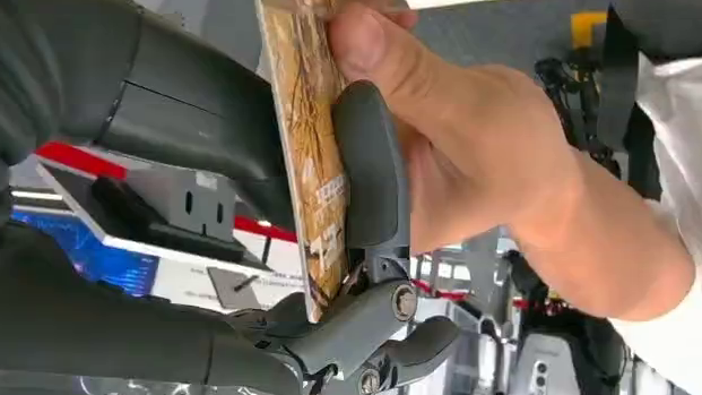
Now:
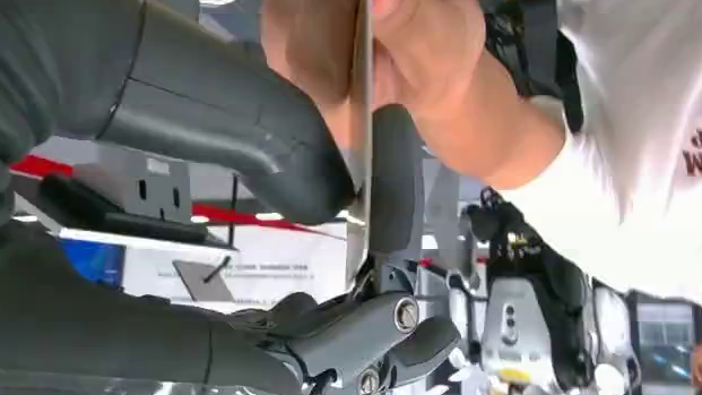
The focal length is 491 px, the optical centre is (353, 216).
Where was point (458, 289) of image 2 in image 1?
[489, 335]
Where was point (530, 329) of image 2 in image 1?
[561, 393]
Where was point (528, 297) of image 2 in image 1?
[563, 357]
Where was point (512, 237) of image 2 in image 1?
[553, 291]
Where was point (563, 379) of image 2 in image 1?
out of view
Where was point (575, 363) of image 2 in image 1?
out of view
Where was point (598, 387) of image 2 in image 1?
out of view
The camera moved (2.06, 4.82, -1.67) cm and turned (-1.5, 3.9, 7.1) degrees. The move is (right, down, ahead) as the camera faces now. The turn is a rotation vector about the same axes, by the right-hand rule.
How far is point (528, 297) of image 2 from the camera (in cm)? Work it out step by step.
In image 1: (563, 357)
Lens distortion: small
Corrected for the turn = (563, 357) rotated by (1.5, -3.9, -7.1) degrees = (538, 316)
Shift in y = 316 - 297 = 19 px
Pixels from centre = 316 - 216 = 100 px
Depth = (focal length × move down - pixels from centre × move ahead) / shift = (491 × 4.82 - 100 × (-1.67)) / 19 = (2366.62 - (-167)) / 19 = 2533.62 / 19 = 133.3 cm
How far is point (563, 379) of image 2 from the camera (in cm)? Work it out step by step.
In image 1: out of view, so can't triangulate
Estimated depth ≈ 124.2 cm
